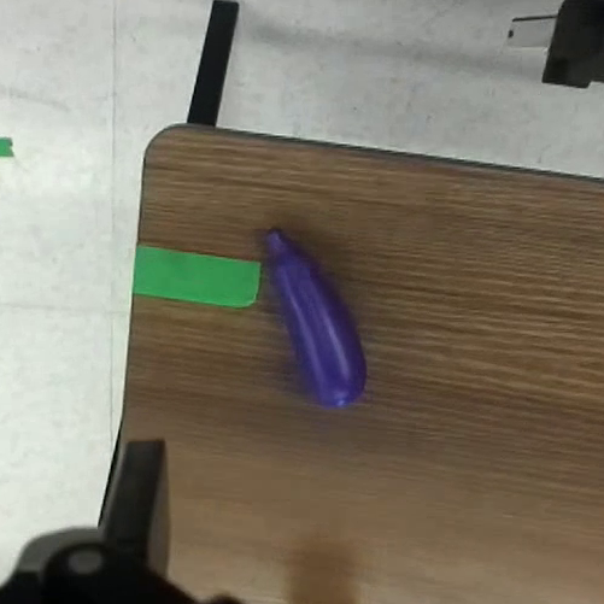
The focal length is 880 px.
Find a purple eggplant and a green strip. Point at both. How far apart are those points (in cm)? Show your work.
Purple eggplant: at (318, 320), depth: about 40.1 cm
Green strip: at (198, 275), depth: about 43.0 cm
Offset in the image plane: about 6.1 cm
Depth offset = 43.0 - 40.1 = 2.9 cm
Straight-line distance = sqrt(offset in the image plane^2 + depth offset^2) = sqrt(6.1^2 + 2.9^2) = 6.8 cm
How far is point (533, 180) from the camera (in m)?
0.403
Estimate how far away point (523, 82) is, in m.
1.030
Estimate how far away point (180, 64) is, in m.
1.050
